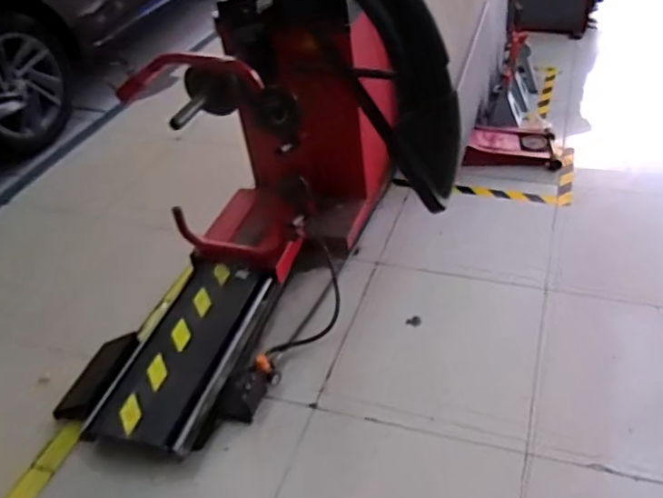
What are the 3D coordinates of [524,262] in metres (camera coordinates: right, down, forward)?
(0.722, 0.050, 2.203)

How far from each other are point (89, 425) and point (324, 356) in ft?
2.169

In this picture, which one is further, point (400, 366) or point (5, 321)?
point (5, 321)

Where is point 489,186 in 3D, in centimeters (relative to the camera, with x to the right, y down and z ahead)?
(66.7, -26.0, 246.7)

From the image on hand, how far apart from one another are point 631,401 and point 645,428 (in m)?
0.082

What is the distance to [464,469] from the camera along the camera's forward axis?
168.6 centimetres

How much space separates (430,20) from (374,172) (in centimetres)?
124.1

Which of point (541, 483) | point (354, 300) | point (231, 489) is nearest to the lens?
point (541, 483)

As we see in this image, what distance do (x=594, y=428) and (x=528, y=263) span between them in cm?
69.2

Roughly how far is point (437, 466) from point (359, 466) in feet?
0.716

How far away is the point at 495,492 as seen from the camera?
160.7 cm

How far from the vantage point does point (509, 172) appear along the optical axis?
8.209 ft

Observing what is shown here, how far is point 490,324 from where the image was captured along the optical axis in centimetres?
192.0

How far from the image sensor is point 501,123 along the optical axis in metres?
2.805

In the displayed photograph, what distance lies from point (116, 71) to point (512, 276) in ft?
4.582

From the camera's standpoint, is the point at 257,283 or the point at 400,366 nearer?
the point at 400,366

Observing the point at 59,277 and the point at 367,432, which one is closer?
the point at 367,432

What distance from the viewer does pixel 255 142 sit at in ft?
7.321

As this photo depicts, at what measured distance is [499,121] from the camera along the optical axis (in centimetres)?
279.8

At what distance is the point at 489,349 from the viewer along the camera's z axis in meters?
1.884

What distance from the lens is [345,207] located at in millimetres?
2448

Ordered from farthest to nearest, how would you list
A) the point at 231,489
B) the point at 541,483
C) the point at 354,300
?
the point at 354,300
the point at 231,489
the point at 541,483

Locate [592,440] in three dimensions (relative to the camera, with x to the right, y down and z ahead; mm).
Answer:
(710, 517, 1628)
